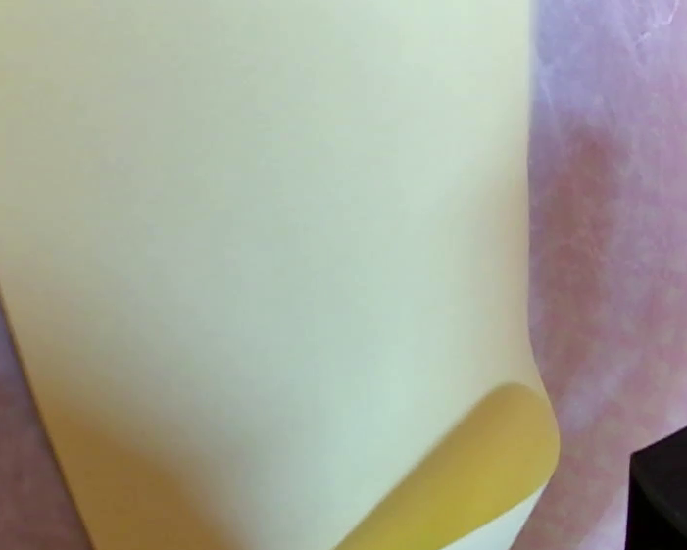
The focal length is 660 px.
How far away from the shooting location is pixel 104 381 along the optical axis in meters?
0.062

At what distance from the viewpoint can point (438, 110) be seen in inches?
3.81

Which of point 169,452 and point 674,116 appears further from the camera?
point 674,116

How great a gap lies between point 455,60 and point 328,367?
0.168 feet

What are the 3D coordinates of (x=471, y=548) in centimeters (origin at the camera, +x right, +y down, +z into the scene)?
(2.5, 4.9, 11.1)

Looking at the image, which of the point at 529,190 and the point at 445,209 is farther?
the point at 529,190

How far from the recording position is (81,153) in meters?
0.056

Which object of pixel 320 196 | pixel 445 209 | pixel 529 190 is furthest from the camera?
pixel 529 190

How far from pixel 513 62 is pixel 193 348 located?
0.079 metres

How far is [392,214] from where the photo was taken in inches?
3.64

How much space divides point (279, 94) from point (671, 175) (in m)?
0.204

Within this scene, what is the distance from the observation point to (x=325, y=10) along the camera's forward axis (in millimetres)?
76

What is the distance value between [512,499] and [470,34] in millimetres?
82

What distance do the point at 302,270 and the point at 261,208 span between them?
0.41 inches

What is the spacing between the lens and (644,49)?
180 millimetres

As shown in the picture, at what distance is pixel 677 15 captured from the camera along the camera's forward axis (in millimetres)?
217

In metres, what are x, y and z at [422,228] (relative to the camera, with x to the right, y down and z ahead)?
(0.012, -0.007, 0.098)

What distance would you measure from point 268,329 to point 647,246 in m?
0.174

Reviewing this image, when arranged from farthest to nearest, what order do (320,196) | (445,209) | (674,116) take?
(674,116) → (445,209) → (320,196)

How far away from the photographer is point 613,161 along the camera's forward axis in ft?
0.541

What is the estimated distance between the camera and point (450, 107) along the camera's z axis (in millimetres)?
99

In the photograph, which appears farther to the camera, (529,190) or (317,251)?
(529,190)

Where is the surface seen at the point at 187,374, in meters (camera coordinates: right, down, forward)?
(-0.017, 0.011, 0.070)
